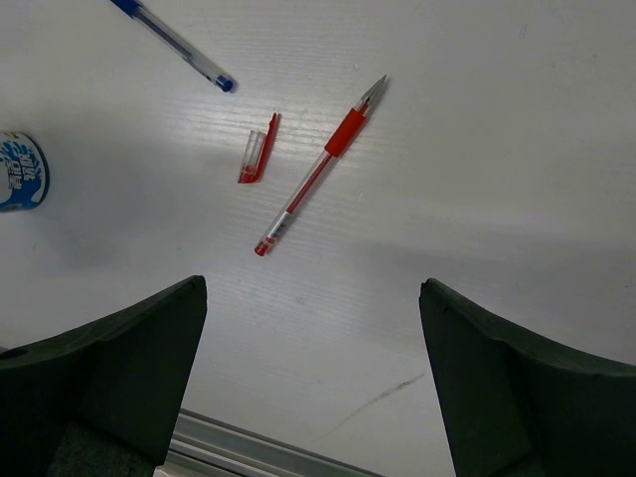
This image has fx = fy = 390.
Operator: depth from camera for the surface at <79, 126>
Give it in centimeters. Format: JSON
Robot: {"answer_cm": 29.1}
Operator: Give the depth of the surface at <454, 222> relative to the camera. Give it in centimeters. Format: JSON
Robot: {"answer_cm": 22.9}
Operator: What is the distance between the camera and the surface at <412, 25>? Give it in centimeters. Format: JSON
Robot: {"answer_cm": 21.5}
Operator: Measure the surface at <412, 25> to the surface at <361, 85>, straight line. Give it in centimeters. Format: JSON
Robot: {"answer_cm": 4.2}
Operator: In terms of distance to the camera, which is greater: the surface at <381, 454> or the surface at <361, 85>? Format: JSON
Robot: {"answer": "surface at <381, 454>"}
